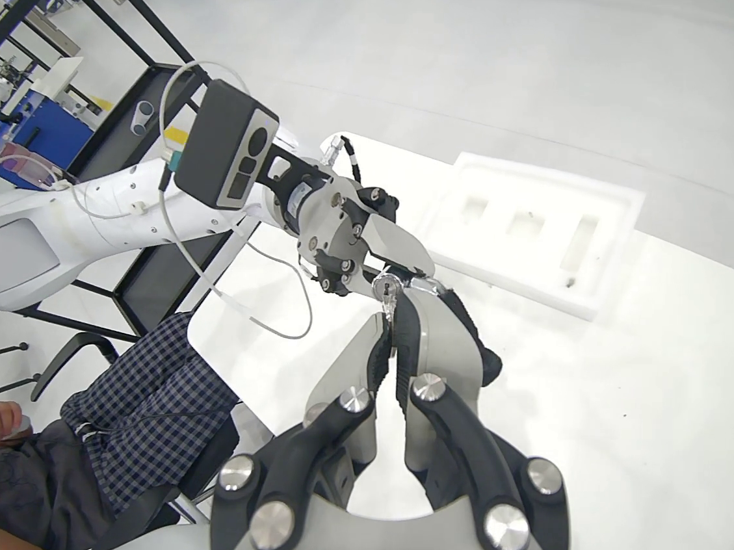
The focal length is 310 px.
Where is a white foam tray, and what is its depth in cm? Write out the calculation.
Position in the image: (547, 235)
Edge pixels: (441, 192), (619, 257)
Size in pixels = √((619 - 441)² + (257 - 192)²) = 189 px
True size ≈ 30.3 cm
Distance = focal length × true size / size in pixels = 310 × 30.3 / 189 = 49.7 cm
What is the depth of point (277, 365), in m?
0.58
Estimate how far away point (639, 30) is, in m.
1.30
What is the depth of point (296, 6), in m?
2.40
